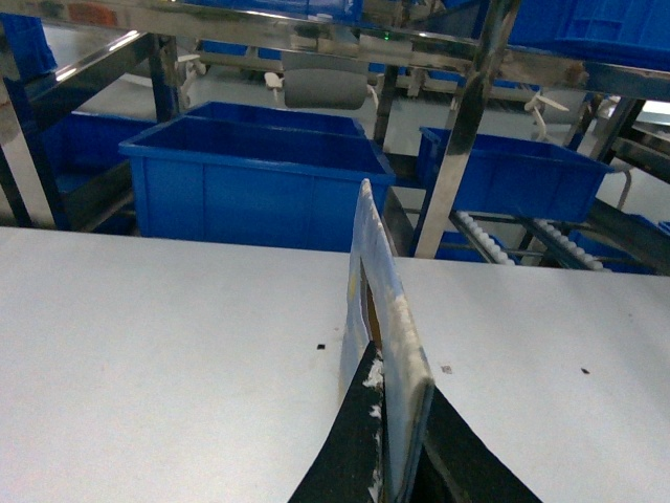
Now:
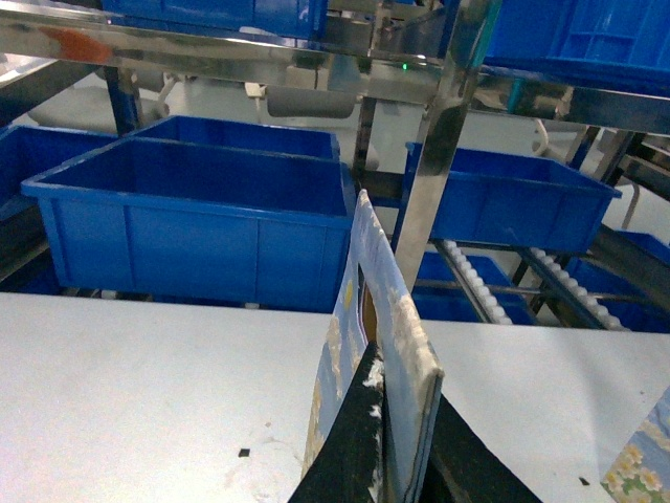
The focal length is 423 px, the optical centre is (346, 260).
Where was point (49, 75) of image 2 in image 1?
[117, 60]
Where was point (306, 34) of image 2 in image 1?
[351, 22]
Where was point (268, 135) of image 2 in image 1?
[297, 119]
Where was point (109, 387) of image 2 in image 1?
[206, 301]
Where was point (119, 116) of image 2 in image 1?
[161, 105]
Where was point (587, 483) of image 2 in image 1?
[588, 372]
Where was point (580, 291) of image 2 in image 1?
[578, 251]
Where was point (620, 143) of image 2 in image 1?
[612, 129]
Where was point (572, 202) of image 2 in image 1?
[570, 177]
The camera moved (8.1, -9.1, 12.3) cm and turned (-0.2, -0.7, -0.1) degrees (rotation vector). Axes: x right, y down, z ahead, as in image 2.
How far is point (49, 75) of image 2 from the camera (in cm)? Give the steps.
Match in image 1: (117, 60)
Lens distortion: small
Without the rotation = (117, 60) rotated by (0.2, 0.7, 0.1) degrees = (124, 59)
Parallax in x = 124 − 49 = 75 px
Pixels from centre = 124 − 346 = -222 px
Depth = (focal length × move right − pixels from centre × move ahead) / parallax = (423 × 8.1 − (-222) × 12.3) / 75 = (3426.3 − (-2730.6)) / 75 = 6156.9 / 75 = 82.1 cm
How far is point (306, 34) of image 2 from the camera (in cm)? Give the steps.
Match in image 1: (351, 22)
Lens distortion: small
Without the rotation = (351, 22) rotated by (0.2, 0.7, 0.1) degrees = (357, 20)
Parallax in x = 357 − 306 = 51 px
Pixels from centre = 357 − 346 = 11 px
Depth = (focal length × move right − pixels from centre × move ahead) / parallax = (423 × 8.1 − 11 × 12.3) / 51 = (3426.3 − 135.3) / 51 = 3291 / 51 = 64.5 cm
